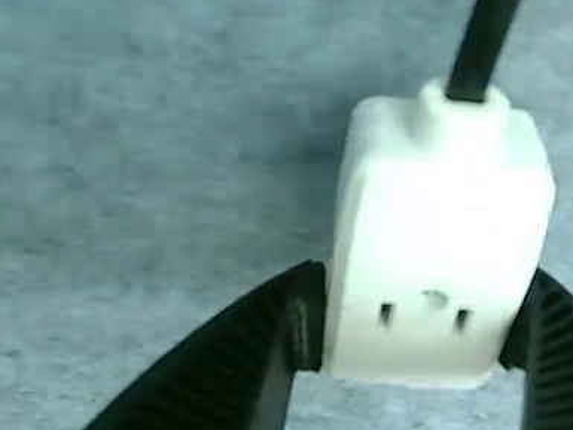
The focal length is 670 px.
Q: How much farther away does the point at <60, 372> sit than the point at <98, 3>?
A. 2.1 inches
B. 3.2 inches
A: B
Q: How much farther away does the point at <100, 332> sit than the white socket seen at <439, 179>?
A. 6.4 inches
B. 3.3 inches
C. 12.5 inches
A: B
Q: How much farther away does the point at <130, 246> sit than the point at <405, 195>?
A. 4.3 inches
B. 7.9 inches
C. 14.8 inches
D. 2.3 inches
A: D
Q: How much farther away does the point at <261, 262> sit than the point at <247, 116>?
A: 1.1 inches
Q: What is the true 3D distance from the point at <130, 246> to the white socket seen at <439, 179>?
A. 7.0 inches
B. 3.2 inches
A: B
